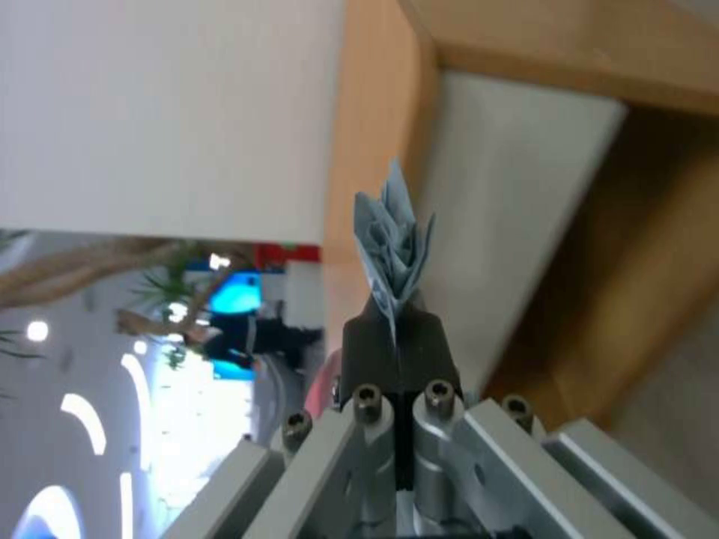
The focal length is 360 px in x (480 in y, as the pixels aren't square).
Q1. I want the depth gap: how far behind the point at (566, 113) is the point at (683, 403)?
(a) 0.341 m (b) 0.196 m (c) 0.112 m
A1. b

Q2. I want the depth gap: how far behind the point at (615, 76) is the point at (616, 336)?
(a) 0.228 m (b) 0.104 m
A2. a

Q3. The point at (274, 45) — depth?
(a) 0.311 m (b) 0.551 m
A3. b

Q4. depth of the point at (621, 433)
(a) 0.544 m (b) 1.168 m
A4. a

